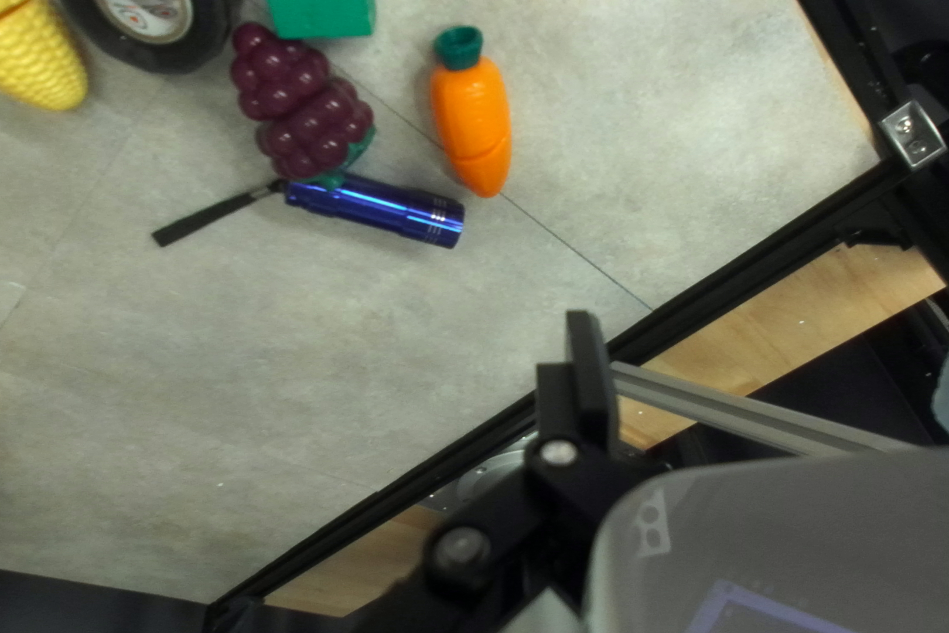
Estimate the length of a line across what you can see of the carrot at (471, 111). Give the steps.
Real size ~ 3.3 cm
Edges: (434, 119), (507, 105)
Size in the image = sqrt((507 - 434)**2 + (119 - 105)**2) = 74 px
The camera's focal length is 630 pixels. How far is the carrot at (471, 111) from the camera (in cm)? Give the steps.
Distance from the camera = focal length * real size / size in the image = 630 * 3.3 / 74 = 28.1 cm
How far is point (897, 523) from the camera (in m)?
0.073
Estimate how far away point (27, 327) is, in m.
0.374
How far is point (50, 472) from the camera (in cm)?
48.1
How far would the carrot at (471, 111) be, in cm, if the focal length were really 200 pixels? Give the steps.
Distance from the camera = focal length * real size / size in the image = 200 * 3.3 / 74 = 8.9 cm
